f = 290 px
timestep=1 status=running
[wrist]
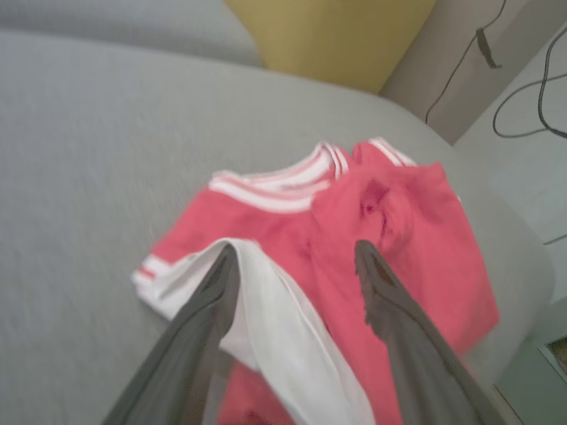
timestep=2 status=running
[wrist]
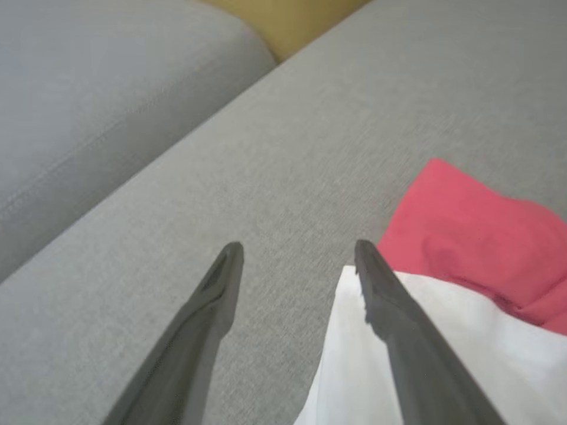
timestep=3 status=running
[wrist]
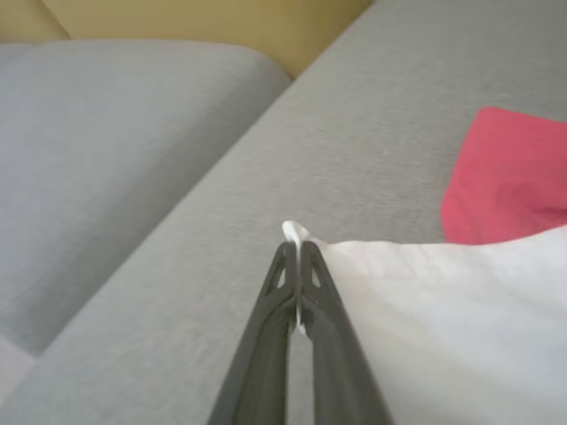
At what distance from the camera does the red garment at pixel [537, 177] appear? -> 131 millimeters
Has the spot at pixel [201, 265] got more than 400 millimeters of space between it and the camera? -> no
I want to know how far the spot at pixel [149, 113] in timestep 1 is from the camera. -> 243 millimeters
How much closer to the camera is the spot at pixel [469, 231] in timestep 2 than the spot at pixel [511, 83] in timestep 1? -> 501 millimeters
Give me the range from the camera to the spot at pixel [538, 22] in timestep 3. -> 246 millimeters
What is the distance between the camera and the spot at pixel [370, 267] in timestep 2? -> 87 millimeters
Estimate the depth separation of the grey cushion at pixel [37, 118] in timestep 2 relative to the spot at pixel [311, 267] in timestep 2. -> 175 millimeters
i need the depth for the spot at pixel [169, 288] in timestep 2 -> 186 millimeters
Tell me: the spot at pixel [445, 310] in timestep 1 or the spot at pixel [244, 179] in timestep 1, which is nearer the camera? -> the spot at pixel [445, 310] in timestep 1
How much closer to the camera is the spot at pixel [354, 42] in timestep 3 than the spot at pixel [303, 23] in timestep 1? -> 247 millimeters
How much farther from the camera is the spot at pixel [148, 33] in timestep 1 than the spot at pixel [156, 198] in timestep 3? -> 102 millimeters
